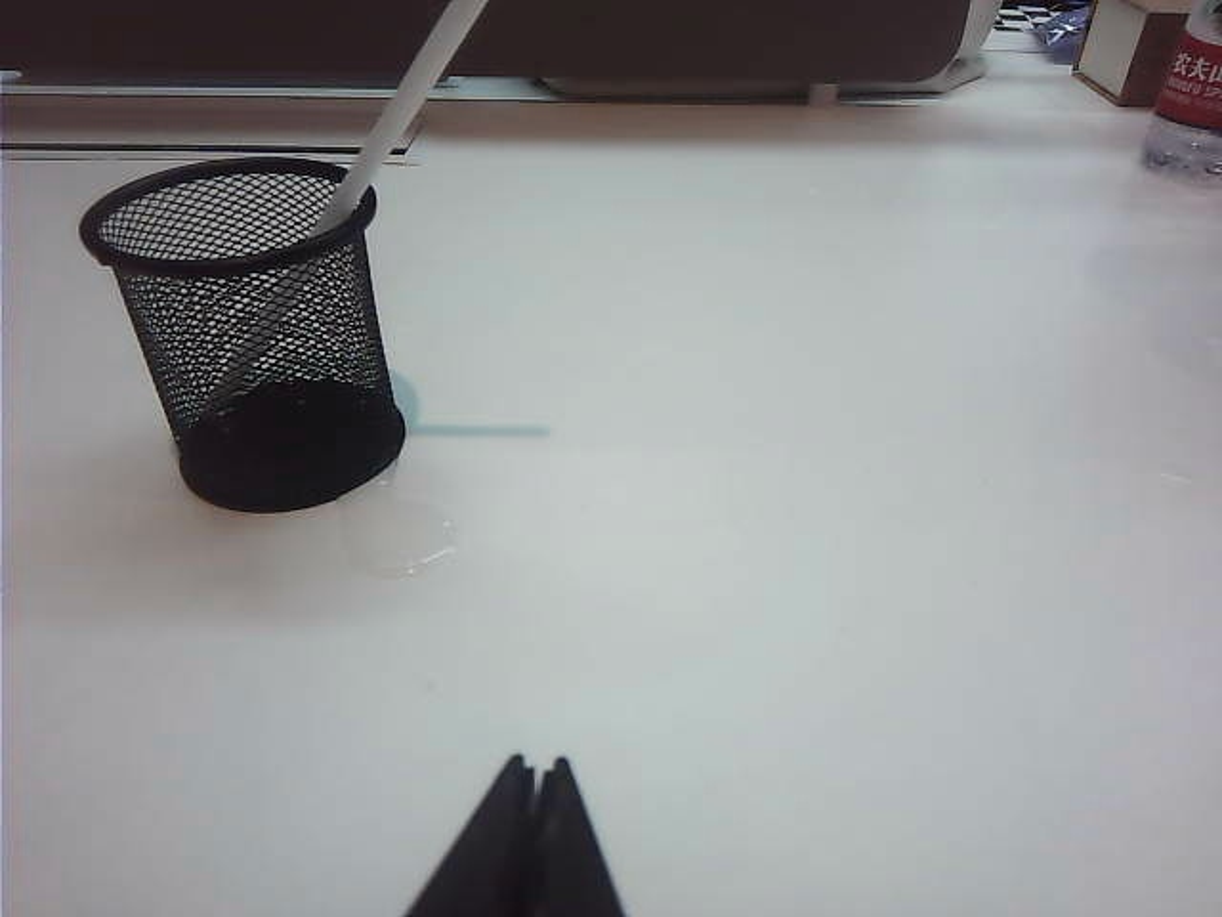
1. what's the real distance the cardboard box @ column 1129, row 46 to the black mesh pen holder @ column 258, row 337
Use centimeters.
77.1
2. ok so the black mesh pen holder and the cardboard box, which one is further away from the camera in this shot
cardboard box
